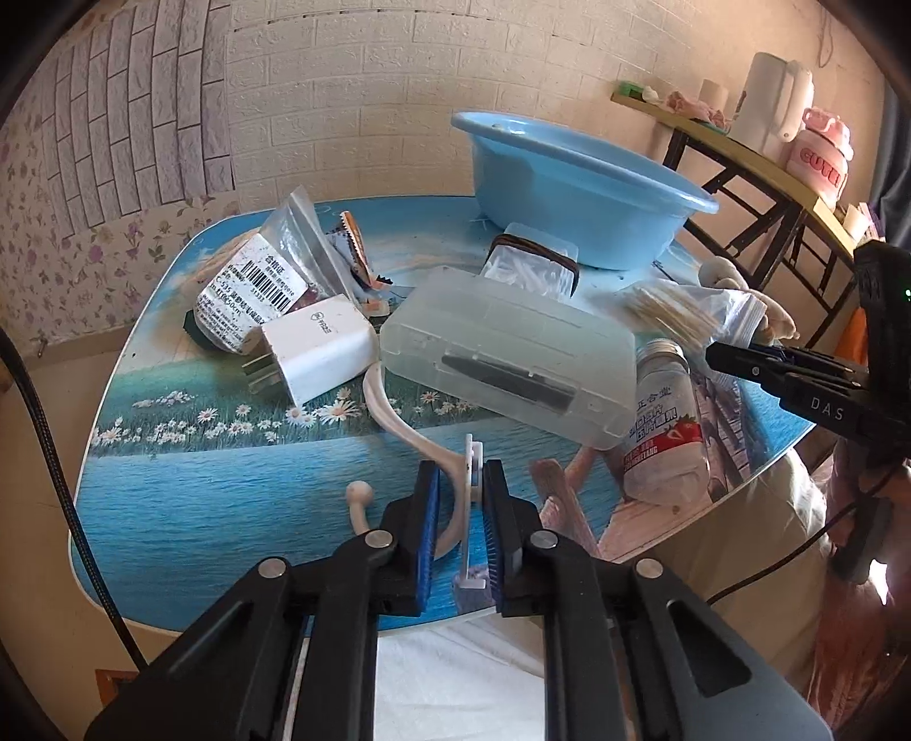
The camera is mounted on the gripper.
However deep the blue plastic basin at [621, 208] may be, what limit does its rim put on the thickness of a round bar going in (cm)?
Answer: 24
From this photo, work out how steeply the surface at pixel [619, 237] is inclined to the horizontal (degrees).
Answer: 73
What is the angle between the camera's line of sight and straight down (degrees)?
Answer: 43
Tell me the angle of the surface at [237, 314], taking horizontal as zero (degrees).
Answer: 61
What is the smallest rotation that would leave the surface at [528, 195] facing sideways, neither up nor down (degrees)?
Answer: 15
